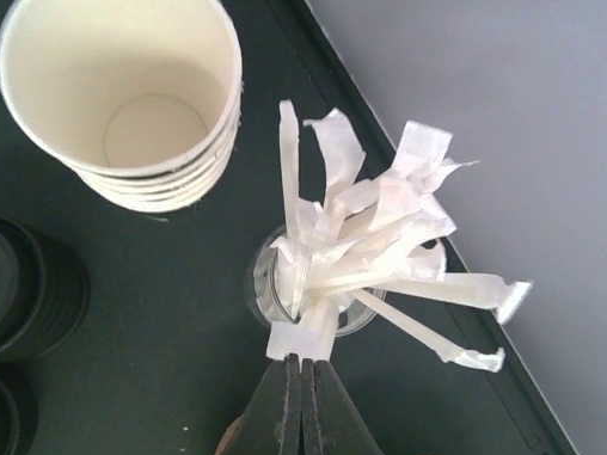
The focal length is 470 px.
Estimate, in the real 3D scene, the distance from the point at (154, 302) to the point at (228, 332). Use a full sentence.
The estimated distance from the point at (228, 332) to the point at (154, 302) is 0.059 meters.
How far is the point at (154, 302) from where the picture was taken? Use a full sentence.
The z-distance from the camera to the point at (154, 302) is 0.341 meters.
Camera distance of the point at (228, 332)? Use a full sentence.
The point at (228, 332) has a depth from the camera of 0.347 meters.
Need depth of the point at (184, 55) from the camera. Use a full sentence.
From the lens, the point at (184, 55) is about 0.228 meters away.
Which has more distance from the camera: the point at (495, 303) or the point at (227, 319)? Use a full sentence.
Out of the point at (227, 319) and the point at (495, 303), the one further from the camera is the point at (227, 319).
